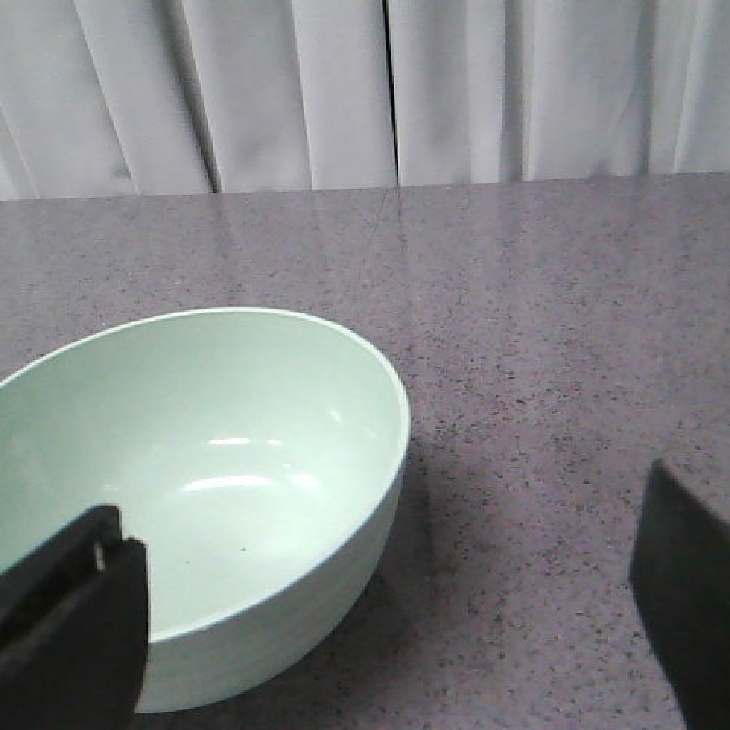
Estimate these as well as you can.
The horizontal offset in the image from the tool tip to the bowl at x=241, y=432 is seven centimetres left.
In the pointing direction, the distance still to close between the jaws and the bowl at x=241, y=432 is twenty-six centimetres.
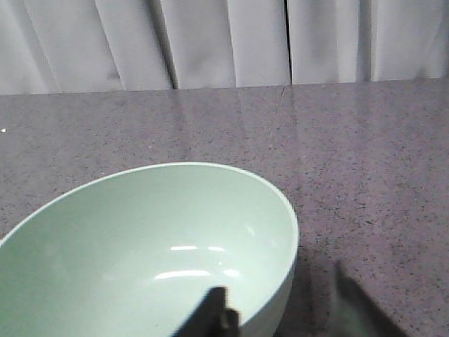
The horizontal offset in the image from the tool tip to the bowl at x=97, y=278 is fourteen centimetres left.
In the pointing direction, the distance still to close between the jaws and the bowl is twenty-three centimetres.
